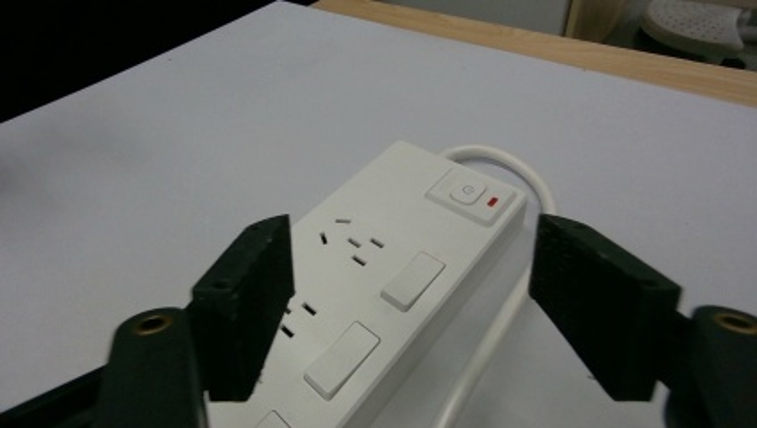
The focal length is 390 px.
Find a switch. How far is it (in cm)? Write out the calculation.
Position in the image: (407, 284)
Edge pixels: (402, 270), (424, 291)
Span in pixels = √((424 − 402)² + (291 − 270)²) = 30 px
True span ≈ 1.3 cm
Distance = focal length × true span ÷ span in pixels = 390 × 1.3 ÷ 30 = 16.9 cm
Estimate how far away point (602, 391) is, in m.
0.150
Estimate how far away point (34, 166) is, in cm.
30.7
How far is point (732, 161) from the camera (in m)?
0.225
